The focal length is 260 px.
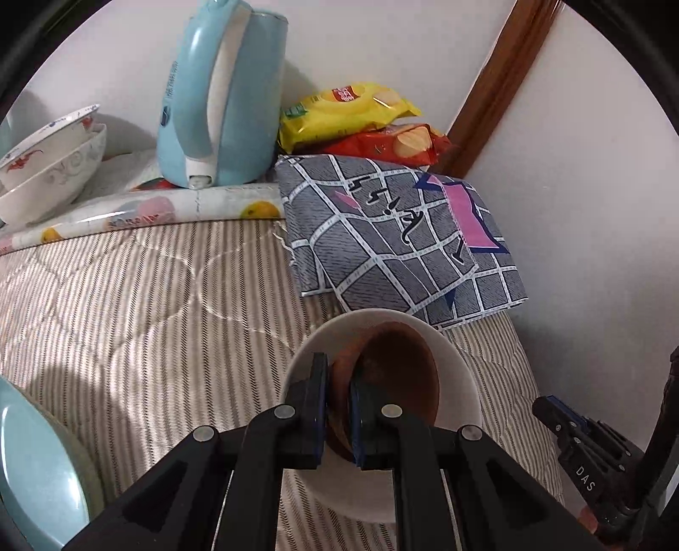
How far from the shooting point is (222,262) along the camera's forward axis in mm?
206

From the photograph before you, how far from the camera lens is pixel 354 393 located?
0.087m

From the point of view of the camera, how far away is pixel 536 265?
0.334 metres

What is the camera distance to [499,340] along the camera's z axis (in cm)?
25.4

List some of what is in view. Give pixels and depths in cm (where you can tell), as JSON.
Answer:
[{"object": "small brown dish", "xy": [399, 373], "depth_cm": 12.5}, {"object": "blue kettle", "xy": [220, 97], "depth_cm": 16.1}, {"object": "light blue plate", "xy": [34, 478]}, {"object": "white bowl", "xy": [460, 377], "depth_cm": 14.7}, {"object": "folded grey checked cloth", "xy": [403, 237], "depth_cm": 23.2}]

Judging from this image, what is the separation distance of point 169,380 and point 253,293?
9.4cm

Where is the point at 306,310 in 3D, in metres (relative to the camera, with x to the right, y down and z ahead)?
(-0.023, 0.013, 0.205)

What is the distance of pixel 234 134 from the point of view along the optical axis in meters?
0.199

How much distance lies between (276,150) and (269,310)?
7.84 inches

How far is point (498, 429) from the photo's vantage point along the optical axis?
19.0 centimetres

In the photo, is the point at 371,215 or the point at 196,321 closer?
the point at 196,321

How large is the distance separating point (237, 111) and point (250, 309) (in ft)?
0.593

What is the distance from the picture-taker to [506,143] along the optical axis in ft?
1.107

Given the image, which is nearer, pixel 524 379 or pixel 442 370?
pixel 442 370

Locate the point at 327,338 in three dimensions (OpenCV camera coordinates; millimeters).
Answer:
(-4, 23, 137)

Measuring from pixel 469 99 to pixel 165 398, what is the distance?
0.608 meters

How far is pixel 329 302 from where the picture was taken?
215 millimetres

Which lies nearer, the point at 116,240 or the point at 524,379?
the point at 116,240
